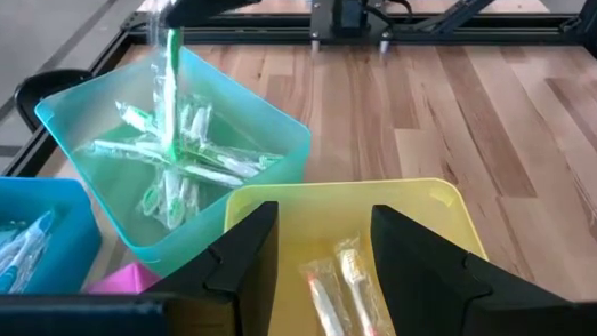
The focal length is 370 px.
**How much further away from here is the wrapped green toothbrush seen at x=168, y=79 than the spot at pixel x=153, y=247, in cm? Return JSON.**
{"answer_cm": 5.6}

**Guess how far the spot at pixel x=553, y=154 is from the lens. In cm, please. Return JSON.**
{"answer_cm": 41.1}

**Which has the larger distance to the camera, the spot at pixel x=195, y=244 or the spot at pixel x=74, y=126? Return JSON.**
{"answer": "spot at pixel x=74, y=126"}

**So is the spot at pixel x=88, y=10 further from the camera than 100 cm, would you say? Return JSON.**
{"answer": true}

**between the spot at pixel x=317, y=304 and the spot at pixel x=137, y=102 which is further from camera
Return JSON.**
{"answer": "spot at pixel x=137, y=102"}

